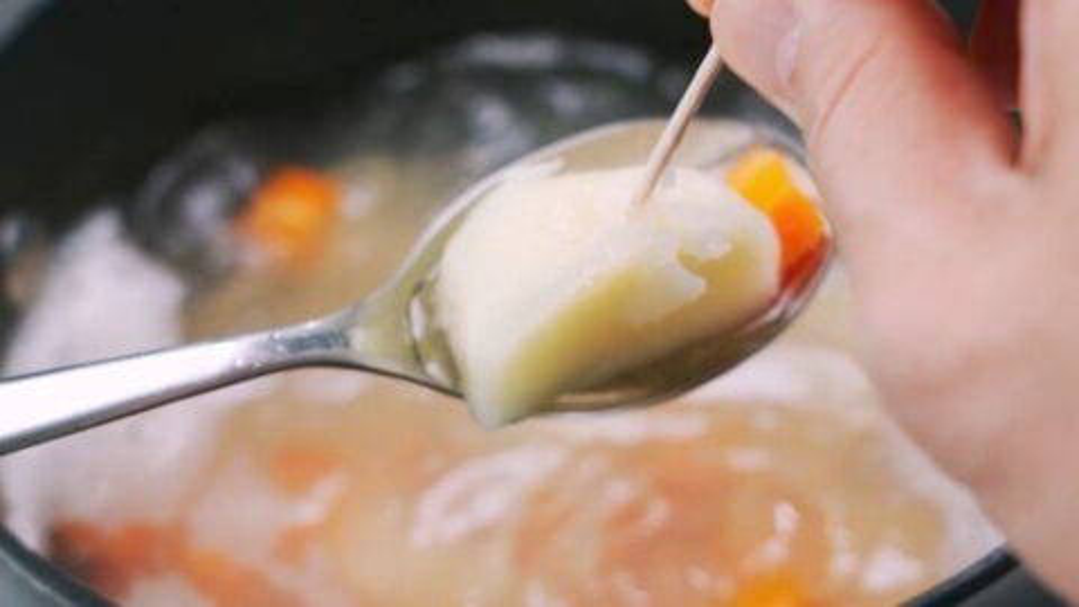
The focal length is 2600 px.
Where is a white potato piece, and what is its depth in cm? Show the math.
Pixel: (594, 282)
Edge pixels: (446, 327), (769, 223)
Size in pixels = √((769 - 446)² + (327 - 223)²) = 339 px
Physical size ≈ 4.2 cm
Depth = focal length · physical size / size in pixels = 2600 · 4.2 / 339 = 32.2 cm
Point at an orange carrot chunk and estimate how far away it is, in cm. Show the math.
Pixel: (778, 203)
Edge pixels: (747, 153), (810, 252)
Size in pixels = √((810 - 747)² + (252 - 153)²) = 117 px
Physical size ≈ 1.5 cm
Depth = focal length · physical size / size in pixels = 2600 · 1.5 / 117 = 33.3 cm
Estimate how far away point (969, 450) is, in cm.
25.5
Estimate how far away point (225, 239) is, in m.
0.409
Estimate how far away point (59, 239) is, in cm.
40.1
